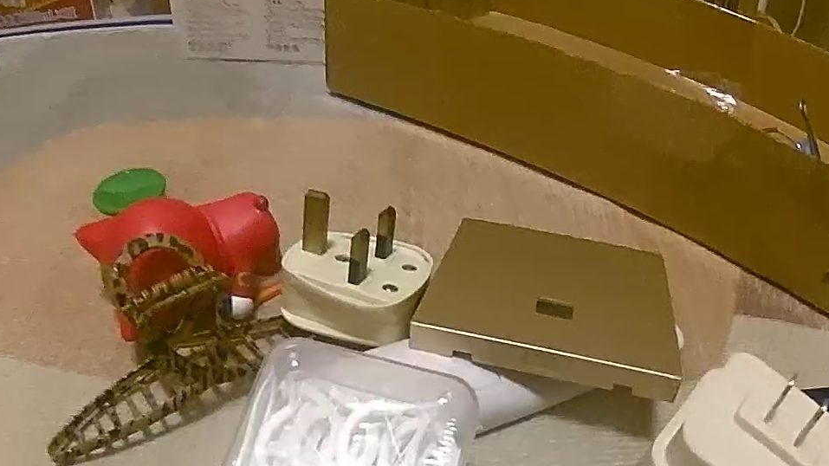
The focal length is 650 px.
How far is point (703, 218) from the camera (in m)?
0.253
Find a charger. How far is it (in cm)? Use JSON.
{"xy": [752, 454], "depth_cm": 14.9}
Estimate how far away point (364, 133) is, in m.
0.329
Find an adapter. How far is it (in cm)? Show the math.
Location: (347, 294)
Opposite edges: (283, 253), (424, 287)
Span in pixels = √((424 - 283)² + (287 - 253)²) = 145 px
Actual span ≈ 5.0 cm
Depth = focal length × actual span / span in pixels = 650 × 5.0 / 145 = 22.4 cm
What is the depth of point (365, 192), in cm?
29.1
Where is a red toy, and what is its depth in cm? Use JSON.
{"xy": [232, 231], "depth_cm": 22.7}
